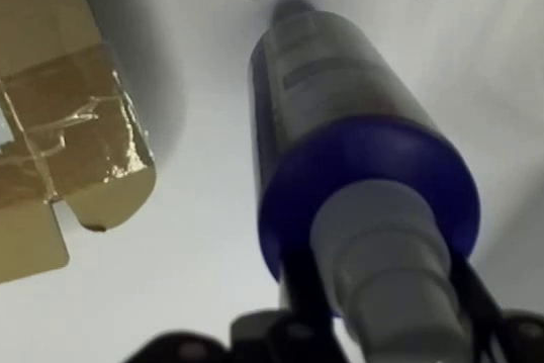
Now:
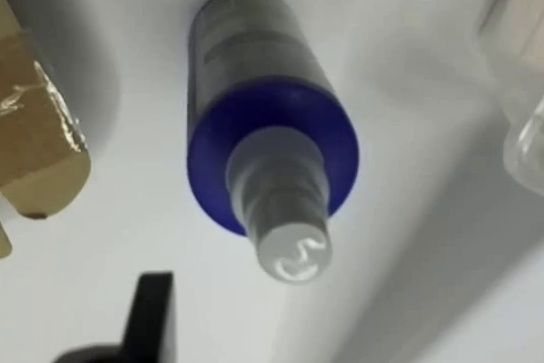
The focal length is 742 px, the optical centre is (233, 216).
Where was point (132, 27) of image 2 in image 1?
[205, 48]
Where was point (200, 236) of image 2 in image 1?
[256, 268]
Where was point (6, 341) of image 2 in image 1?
[50, 353]
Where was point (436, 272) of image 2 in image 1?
hidden
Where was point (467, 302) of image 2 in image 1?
hidden
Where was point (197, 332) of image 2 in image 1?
hidden
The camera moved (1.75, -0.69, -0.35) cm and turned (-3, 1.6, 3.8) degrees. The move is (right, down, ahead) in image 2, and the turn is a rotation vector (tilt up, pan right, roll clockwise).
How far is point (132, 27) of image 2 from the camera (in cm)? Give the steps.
Match in image 1: (205, 48)
Lens distortion: small
With the camera's turn undone = (205, 48) rotated by (3, -1.6, -3.8) degrees = (171, 9)
Disparity in x = 171 − 132 = 39 px
Pixels from centre = 171 − 233 = -62 px
Depth = (focal length × move right − pixels from centre × move ahead) / disparity = (742 × 1.75 − (-62) × (-0.35)) / 39 = (1298.5 − 21.7) / 39 = 1276.8 / 39 = 32.7 cm
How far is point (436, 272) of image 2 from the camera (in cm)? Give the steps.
Match in image 1: hidden, so can't triangulate
Estimated depth ≈ 35.3 cm
